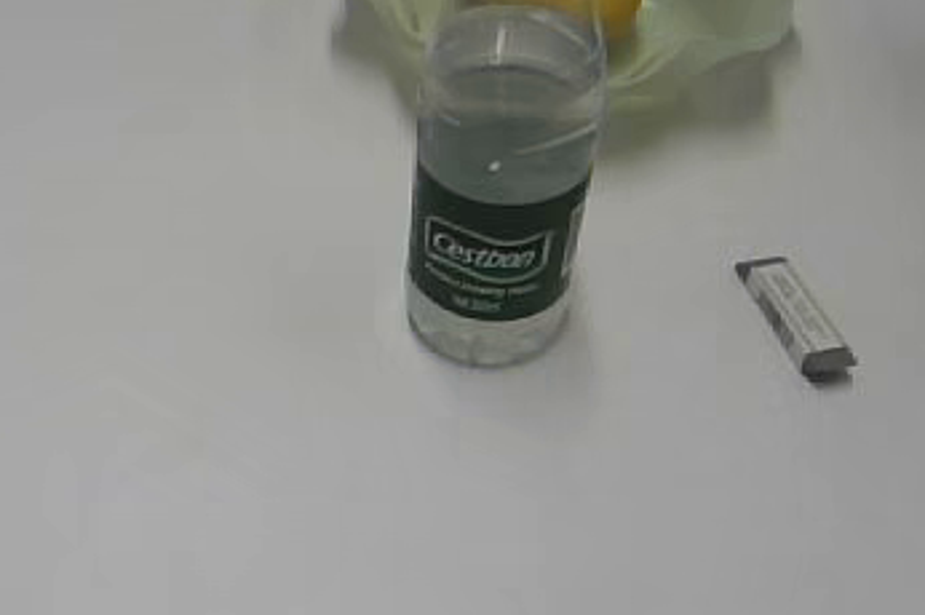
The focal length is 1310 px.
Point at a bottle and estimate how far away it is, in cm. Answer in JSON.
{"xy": [511, 92], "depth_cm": 39.3}
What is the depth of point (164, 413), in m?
0.461
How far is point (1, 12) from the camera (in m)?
0.628
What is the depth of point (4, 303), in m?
0.498
